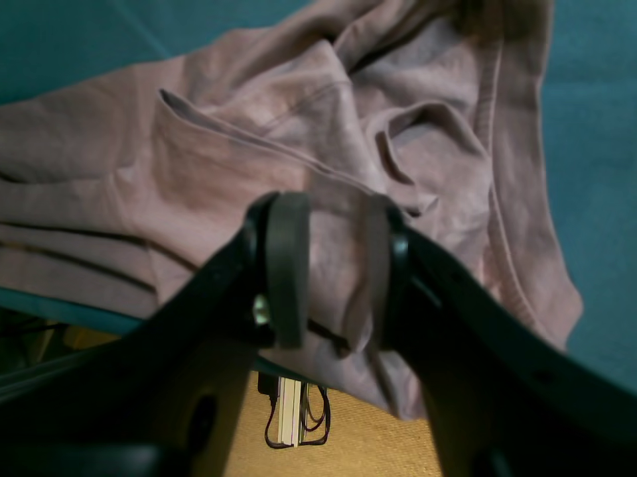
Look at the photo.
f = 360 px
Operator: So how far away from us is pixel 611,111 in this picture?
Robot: 155 mm.
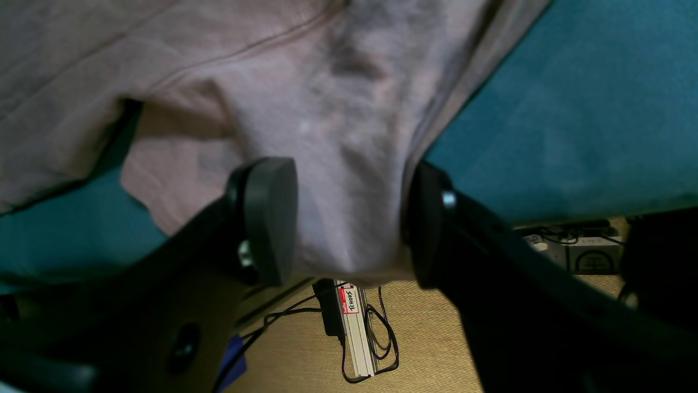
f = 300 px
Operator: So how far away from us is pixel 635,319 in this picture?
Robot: 50 mm.
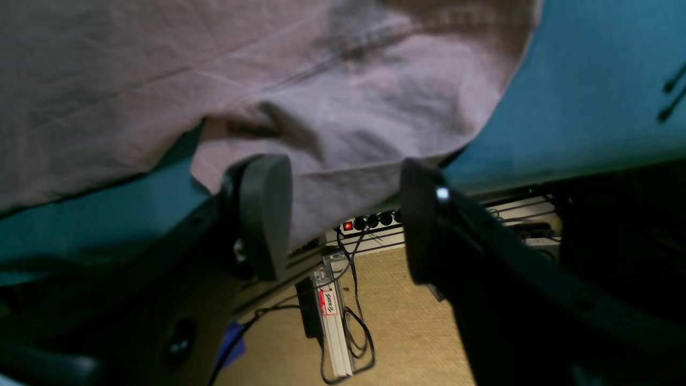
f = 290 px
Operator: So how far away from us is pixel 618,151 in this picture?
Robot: 155 mm.
